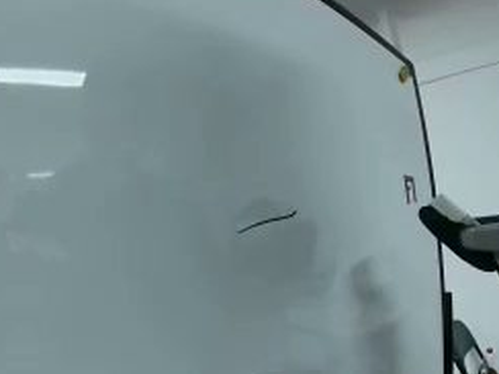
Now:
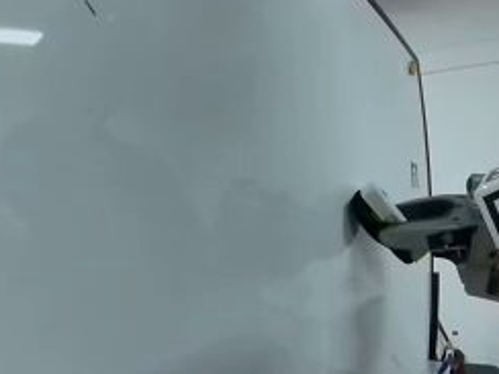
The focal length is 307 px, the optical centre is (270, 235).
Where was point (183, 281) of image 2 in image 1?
[76, 326]
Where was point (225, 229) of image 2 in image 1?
[124, 275]
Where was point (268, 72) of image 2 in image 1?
[181, 109]
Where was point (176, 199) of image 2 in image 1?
[66, 250]
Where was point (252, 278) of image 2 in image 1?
[161, 322]
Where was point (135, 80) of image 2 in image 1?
[22, 145]
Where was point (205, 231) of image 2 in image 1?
[99, 279]
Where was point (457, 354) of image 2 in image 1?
[490, 373]
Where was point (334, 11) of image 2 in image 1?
[280, 29]
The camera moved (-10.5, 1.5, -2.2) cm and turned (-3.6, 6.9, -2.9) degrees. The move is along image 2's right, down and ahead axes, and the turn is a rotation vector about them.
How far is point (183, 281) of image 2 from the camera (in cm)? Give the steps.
Match in image 1: (76, 326)
Lens distortion: too large to triangulate
Depth by eye ≈ 20.1 cm
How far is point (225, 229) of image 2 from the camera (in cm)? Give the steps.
Match in image 1: (124, 275)
Lens distortion: too large to triangulate
Depth by eye ≈ 23.0 cm
